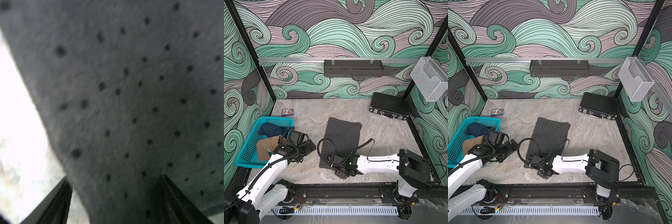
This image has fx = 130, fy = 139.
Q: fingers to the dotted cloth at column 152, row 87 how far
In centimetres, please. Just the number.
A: 7.3
